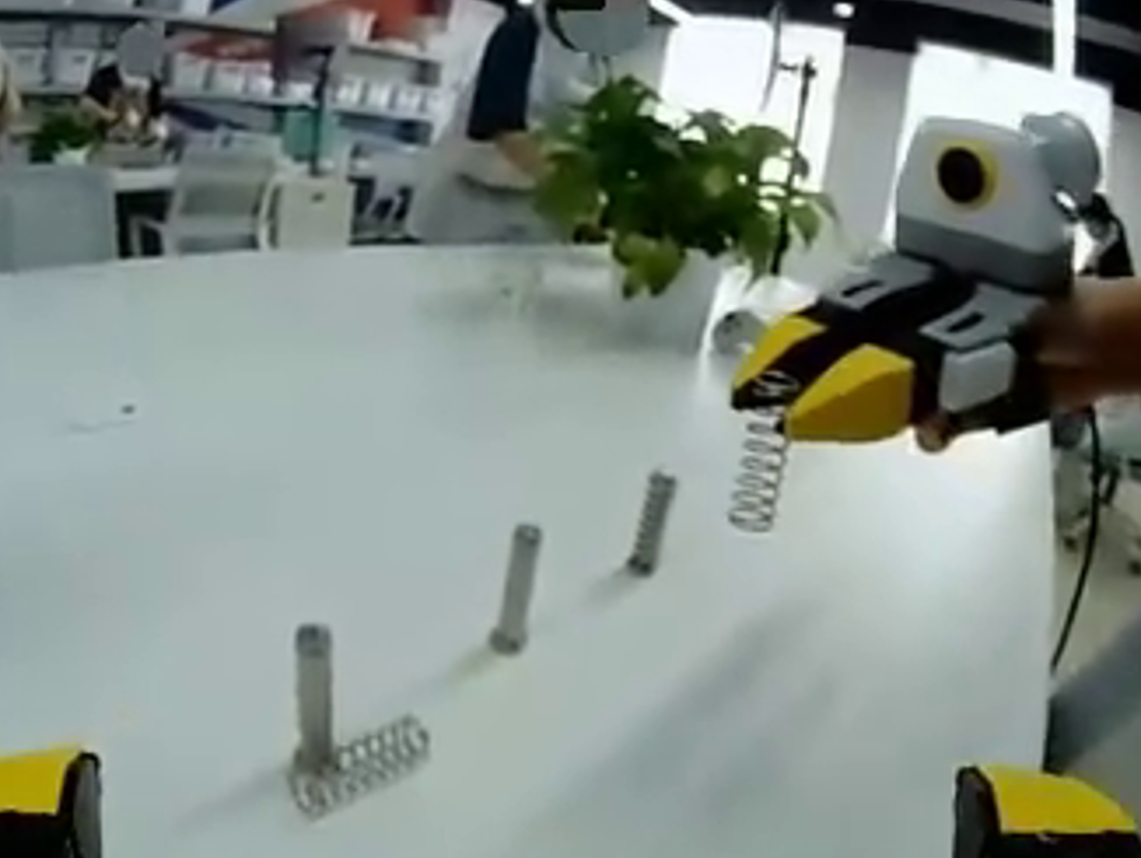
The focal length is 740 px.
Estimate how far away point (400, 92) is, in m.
4.948
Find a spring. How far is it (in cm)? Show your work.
Position in the image: (764, 450)
Opposite edges: (748, 532), (778, 381)
Apparent size = sqrt((778 - 748)**2 + (532 - 381)**2) = 154 px
Physical size ~ 4.9 cm
Depth = focal length * physical size / apparent size = 740 * 4.9 / 154 = 23.5 cm
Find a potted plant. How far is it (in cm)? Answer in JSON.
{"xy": [694, 190], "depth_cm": 86.0}
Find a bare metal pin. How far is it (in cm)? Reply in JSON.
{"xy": [509, 635], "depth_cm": 31.2}
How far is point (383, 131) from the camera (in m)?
4.914
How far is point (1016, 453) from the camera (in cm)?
74.1
